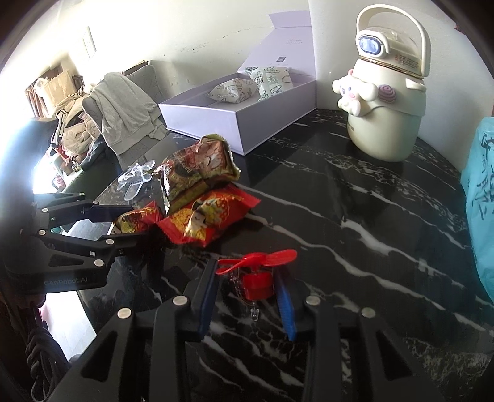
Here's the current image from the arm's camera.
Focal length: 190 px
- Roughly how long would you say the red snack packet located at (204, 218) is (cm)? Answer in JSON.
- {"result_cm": 7.4}
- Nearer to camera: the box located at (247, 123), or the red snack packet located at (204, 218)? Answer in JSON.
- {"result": "red snack packet"}
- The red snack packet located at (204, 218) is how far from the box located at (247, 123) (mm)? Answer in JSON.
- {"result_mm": 128}
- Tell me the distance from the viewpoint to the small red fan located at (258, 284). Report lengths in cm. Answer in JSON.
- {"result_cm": 10.5}
